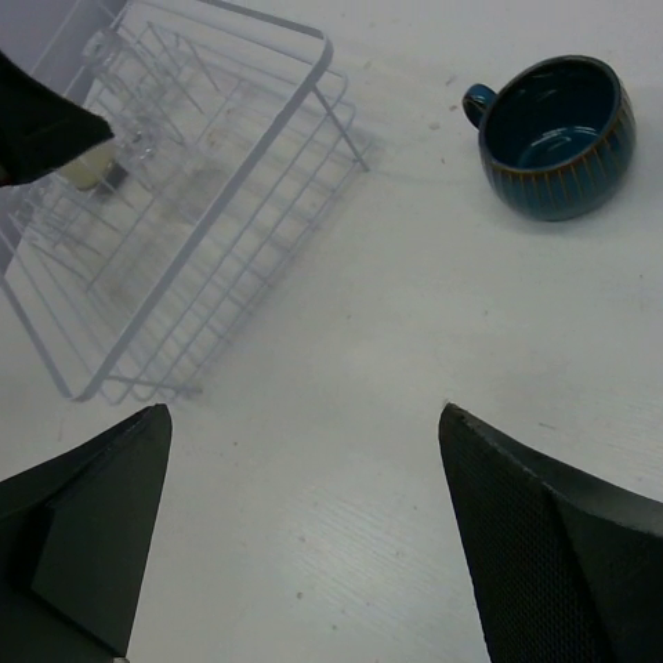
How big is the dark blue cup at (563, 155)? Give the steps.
True size ≈ 9.2 cm
Opposite edges: (533, 66), (583, 212)
Apparent size = √((583 - 533)² + (212 - 66)²) = 154 px
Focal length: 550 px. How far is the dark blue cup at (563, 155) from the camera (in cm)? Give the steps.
Distance = focal length × true size / apparent size = 550 × 9.2 / 154 = 32.9 cm
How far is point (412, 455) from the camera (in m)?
0.351
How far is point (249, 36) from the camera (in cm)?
57.7
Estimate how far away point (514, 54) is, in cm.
40.3
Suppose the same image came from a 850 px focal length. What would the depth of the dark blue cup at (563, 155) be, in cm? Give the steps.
Distance = focal length × true size / apparent size = 850 × 9.2 / 154 = 50.8 cm
